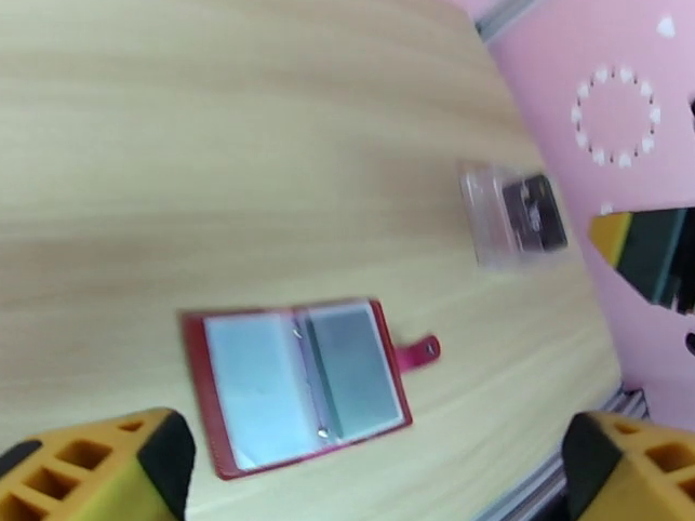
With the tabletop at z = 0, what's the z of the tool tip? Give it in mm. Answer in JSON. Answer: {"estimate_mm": 192}
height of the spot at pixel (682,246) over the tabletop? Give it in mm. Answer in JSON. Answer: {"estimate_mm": 223}
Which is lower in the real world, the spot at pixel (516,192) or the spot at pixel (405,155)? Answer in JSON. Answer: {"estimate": "spot at pixel (405,155)"}
